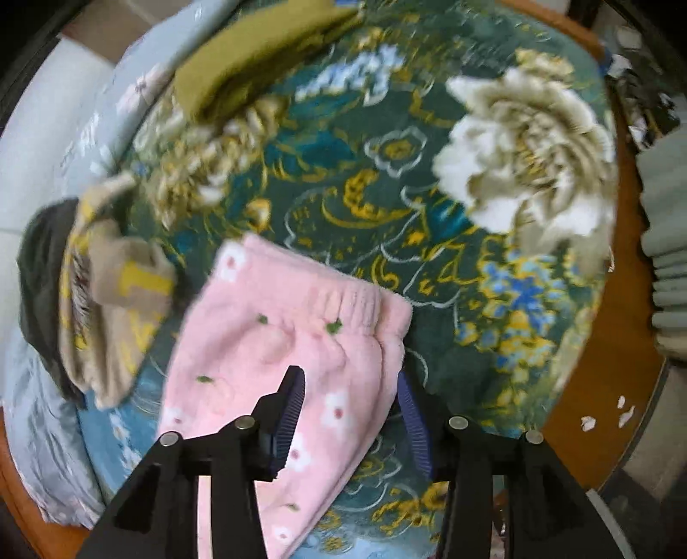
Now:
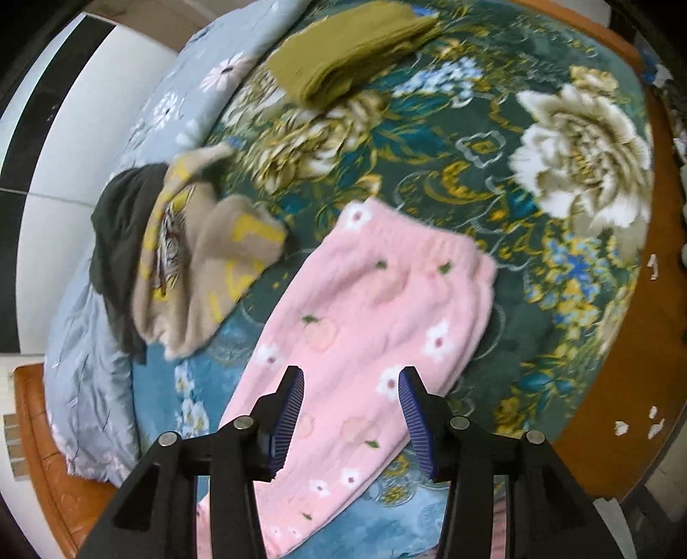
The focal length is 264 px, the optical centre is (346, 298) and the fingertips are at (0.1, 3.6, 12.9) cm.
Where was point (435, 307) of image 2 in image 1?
[329, 372]
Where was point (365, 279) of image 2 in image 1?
[249, 337]
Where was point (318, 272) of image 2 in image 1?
[198, 330]
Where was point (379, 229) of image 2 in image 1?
[255, 279]
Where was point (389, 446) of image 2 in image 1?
[312, 508]
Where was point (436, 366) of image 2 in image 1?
[339, 440]
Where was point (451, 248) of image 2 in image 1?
[340, 301]
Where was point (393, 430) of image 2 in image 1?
[313, 493]
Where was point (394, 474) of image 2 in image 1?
[328, 527]
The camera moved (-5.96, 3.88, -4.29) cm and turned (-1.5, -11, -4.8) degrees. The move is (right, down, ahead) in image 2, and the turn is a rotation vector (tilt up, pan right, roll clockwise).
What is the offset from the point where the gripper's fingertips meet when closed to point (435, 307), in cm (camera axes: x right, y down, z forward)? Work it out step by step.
Match in image 1: (329, 372)
Lens distortion: small
Without the rotation = (329, 372) rotated by (1.5, 11, 4.8) degrees = (374, 365)
Parallax in x = 374 - 435 = -61 px
Pixels from centre = 374 - 346 = 28 px
Depth = (focal length * move right - pixels from centre * move ahead) / parallax = (264 * (-5.96) - 28 * (-4.29)) / (-61) = (-1573.44 - (-120.12)) / (-61) = -1453.32 / (-61) = 23.8 cm
Right of the camera ≈ 8.4 cm
Down from the camera ≈ 0.8 cm
Offset = (right, down, depth) - fingertips = (8.4, 0.8, 23.8) - (0.1, 3.6, 12.9) = (8.3, -2.8, 10.9) cm
Between the fingers? no
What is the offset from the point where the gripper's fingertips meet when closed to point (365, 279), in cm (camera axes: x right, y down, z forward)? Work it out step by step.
Match in image 1: (249, 337)
Lens distortion: small
Without the rotation = (249, 337) rotated by (1.5, 11, 4.8) degrees = (301, 322)
Parallax in x = 301 - 365 = -64 px
Pixels from centre = 301 - 346 = -45 px
Depth = (focal length * move right - pixels from centre * move ahead) / parallax = (264 * (-5.96) - (-45) * (-4.29)) / (-64) = (-1573.44 - 193.05) / (-64) = -1766.49 / (-64) = 27.6 cm
Right of the camera = (x - centre x) * depth / focal length = (365 - 346) * 27.6 / 264 = 2.0 cm
Down from the camera = (y - centre y) * depth / focal length = (279 - 298) * 27.6 / 264 = -2.0 cm
Offset = (right, down, depth) - fingertips = (2.0, -2.0, 27.6) - (0.1, 3.6, 12.9) = (1.9, -5.6, 14.7) cm
Between the fingers? no
